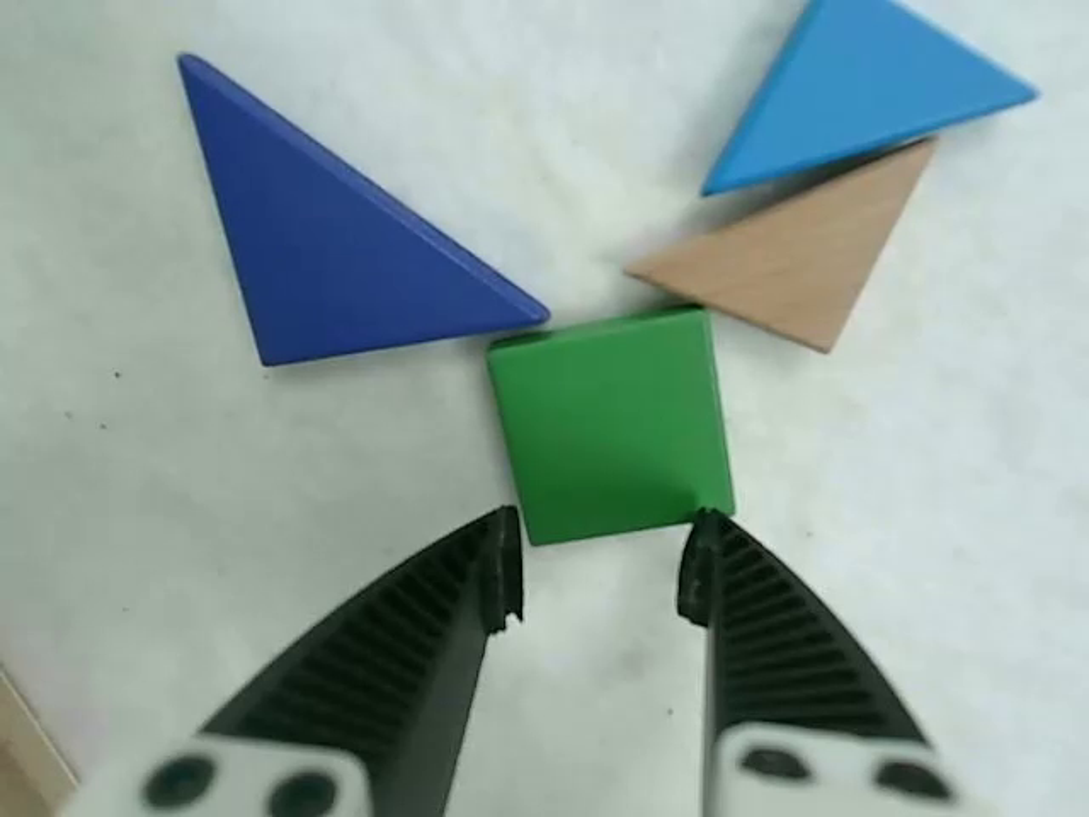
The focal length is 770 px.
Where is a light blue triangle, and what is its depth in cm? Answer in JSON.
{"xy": [861, 85], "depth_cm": 10.4}
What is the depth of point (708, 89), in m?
0.114
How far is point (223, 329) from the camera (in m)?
0.132
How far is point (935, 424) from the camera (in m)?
0.127
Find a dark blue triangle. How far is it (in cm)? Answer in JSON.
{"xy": [332, 240], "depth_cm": 11.7}
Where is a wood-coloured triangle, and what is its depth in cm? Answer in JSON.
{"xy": [798, 256], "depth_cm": 11.3}
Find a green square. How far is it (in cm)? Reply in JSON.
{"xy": [610, 419], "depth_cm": 12.2}
